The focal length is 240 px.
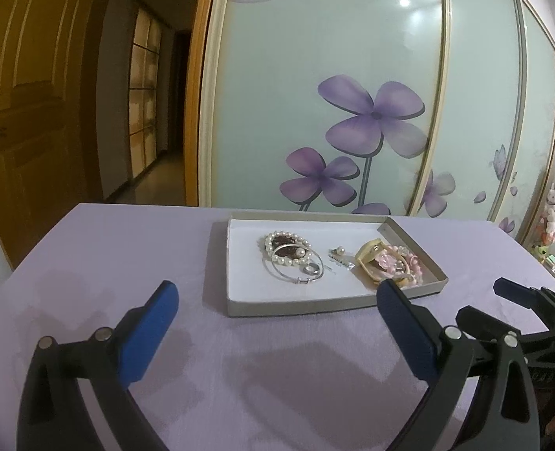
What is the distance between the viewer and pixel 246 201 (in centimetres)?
80.5

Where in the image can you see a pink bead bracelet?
(401, 266)

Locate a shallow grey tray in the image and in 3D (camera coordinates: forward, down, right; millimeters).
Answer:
[299,308], at (235, 84, 22)

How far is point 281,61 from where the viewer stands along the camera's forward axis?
58.6cm

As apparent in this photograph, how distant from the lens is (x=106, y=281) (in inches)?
9.43

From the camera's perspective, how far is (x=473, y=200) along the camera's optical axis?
1.002 metres

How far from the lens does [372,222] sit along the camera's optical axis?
1.415 feet

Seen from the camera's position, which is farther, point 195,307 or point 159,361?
point 195,307

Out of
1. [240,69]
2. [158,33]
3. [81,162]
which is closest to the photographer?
[240,69]

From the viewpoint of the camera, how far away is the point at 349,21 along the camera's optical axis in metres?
0.526

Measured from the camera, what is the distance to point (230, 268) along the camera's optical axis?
0.978 feet

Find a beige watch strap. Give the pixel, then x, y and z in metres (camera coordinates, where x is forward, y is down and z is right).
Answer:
[370, 257], at (0.327, 0.046, 0.133)

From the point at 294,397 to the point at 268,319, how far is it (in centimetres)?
9.0

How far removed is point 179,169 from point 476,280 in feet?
10.568

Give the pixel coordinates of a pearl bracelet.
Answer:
(285, 249)

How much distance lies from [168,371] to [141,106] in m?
2.978

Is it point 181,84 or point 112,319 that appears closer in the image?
point 112,319

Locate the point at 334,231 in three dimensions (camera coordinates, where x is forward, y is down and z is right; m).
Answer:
(0.411, 0.010, 0.099)

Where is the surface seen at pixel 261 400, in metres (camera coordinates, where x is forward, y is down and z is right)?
(0.159, 0.144, -0.013)

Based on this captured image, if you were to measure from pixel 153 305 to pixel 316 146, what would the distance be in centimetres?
73.2

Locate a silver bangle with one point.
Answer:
(299, 272)

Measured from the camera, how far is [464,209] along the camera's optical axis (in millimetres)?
1024
